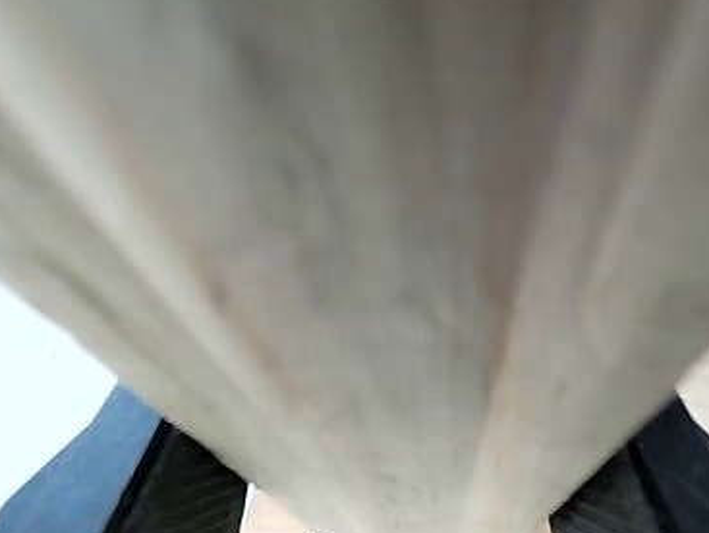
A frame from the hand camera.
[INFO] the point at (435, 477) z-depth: 75 millimeters.
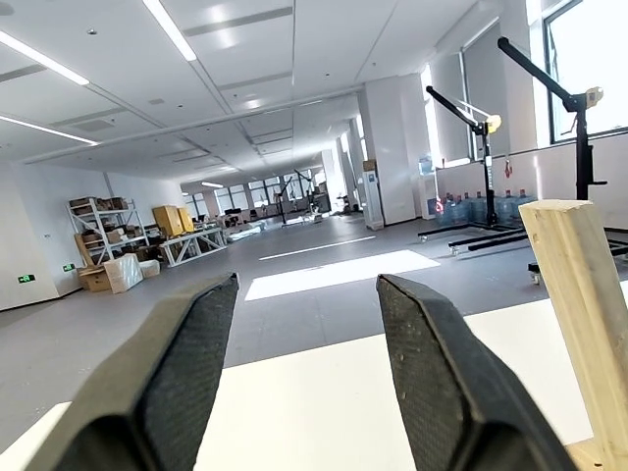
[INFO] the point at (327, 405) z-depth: 361 millimeters.
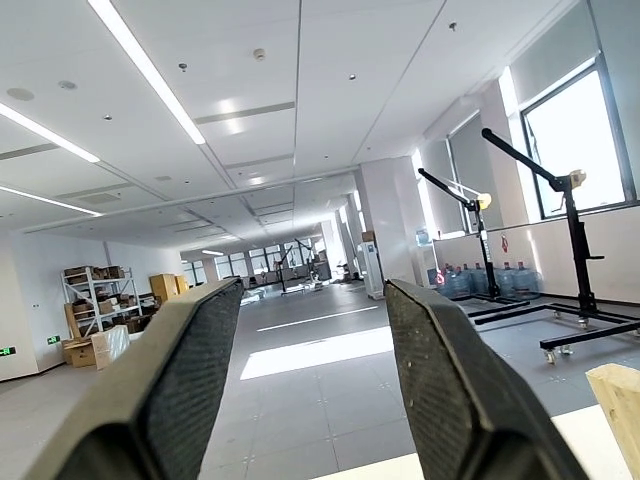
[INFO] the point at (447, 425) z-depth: 61 millimeters.
